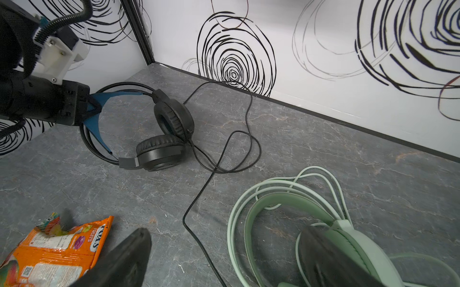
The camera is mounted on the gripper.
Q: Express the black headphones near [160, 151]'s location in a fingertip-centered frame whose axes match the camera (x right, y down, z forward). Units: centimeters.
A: (-12.3, -3.3, 21.8)
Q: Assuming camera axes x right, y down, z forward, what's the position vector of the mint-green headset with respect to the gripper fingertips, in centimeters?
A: (12.4, 3.5, 17.6)
